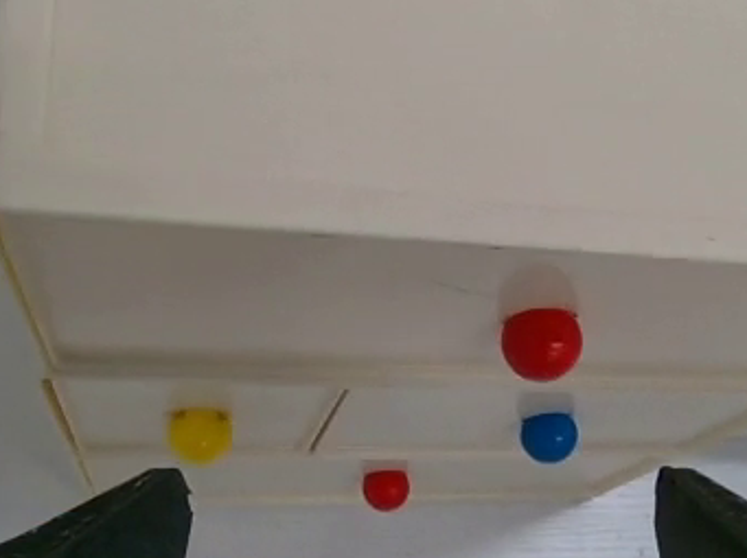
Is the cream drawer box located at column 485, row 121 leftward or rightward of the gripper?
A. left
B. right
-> B. right
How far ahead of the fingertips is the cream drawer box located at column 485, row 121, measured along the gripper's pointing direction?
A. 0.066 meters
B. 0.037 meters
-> A. 0.066 meters
